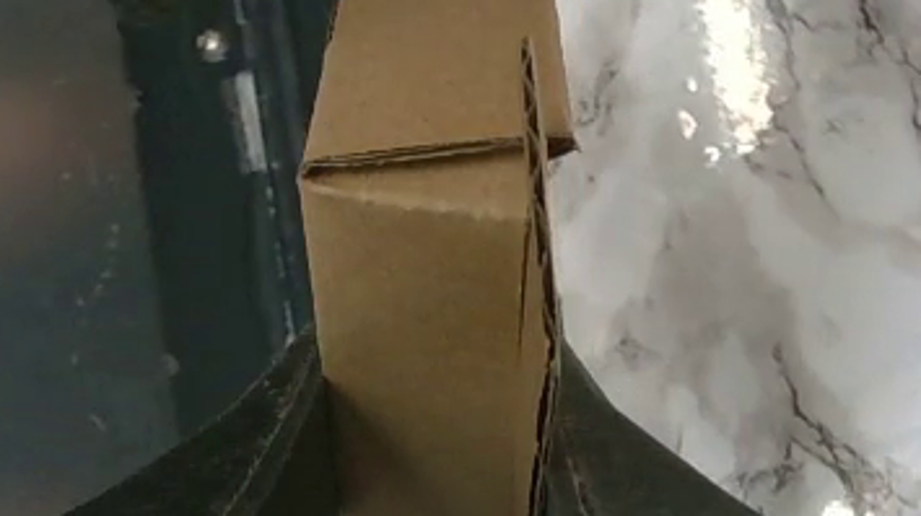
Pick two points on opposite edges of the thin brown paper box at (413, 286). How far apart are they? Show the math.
Real size ≈ 2.5 cm
Edge pixels: (316, 280), (552, 295)
Size in pixels = √((552 − 316)² + (295 − 280)²) = 236 px
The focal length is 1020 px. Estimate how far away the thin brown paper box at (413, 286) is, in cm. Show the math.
Depth = focal length × real size / size in pixels = 1020 × 2.5 / 236 = 10.8 cm
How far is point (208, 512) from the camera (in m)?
0.080
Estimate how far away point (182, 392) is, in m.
0.374
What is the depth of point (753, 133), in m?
0.269
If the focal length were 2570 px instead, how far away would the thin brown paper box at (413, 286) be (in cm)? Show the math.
Depth = focal length × real size / size in pixels = 2570 × 2.5 / 236 = 27.2 cm
